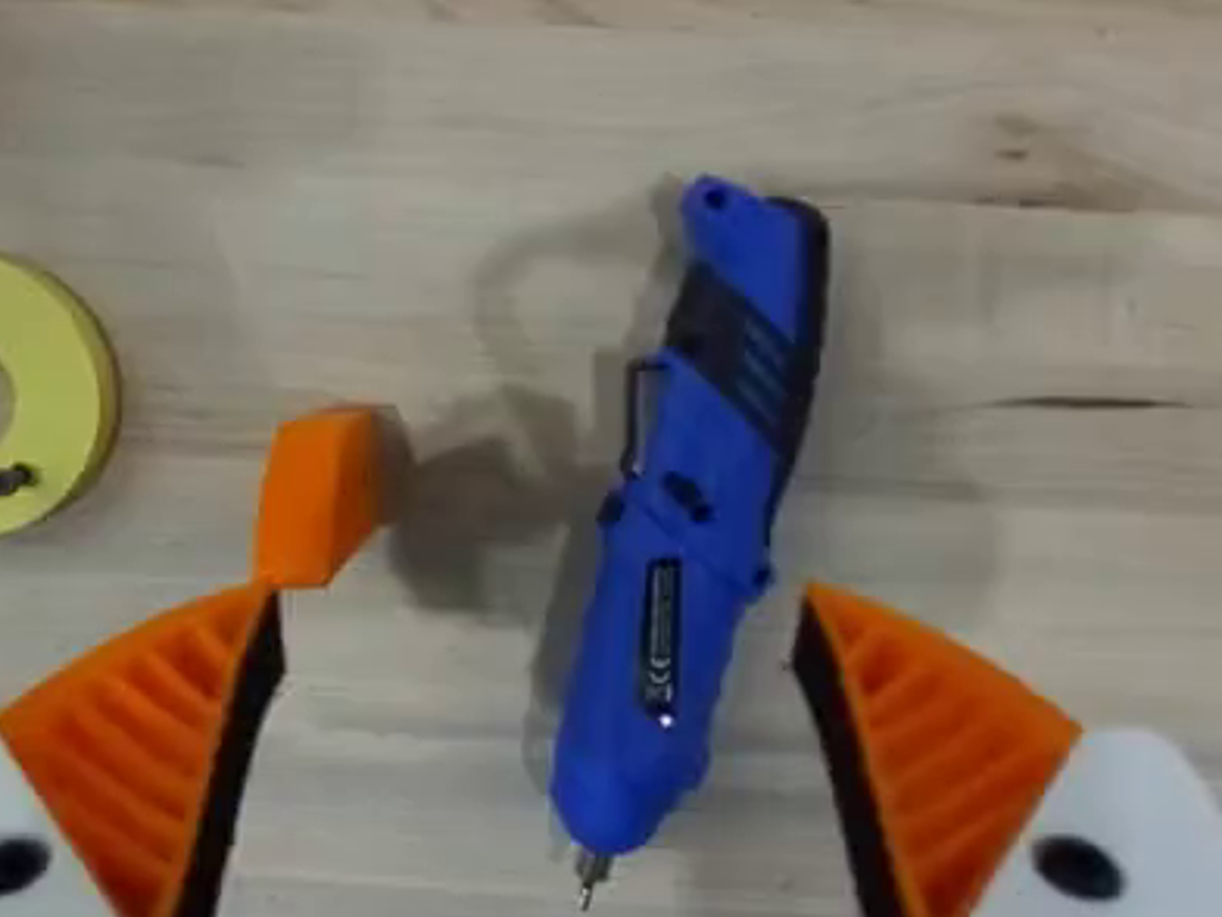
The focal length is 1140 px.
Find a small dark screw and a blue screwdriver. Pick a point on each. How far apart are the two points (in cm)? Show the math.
Small dark screw: at (7, 481), depth ≈ 35.4 cm
Blue screwdriver: at (699, 559), depth ≈ 33.2 cm
Difference across the image ≈ 21.3 cm
Depth difference = 35.4 - 33.2 = 2.2 cm
Distance = sqrt(difference across the image^2 + depth difference^2) = sqrt(21.3^2 + 2.2^2) = 21.4 cm
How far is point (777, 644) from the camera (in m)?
0.378
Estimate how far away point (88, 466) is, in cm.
36.0
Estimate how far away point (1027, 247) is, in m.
0.352
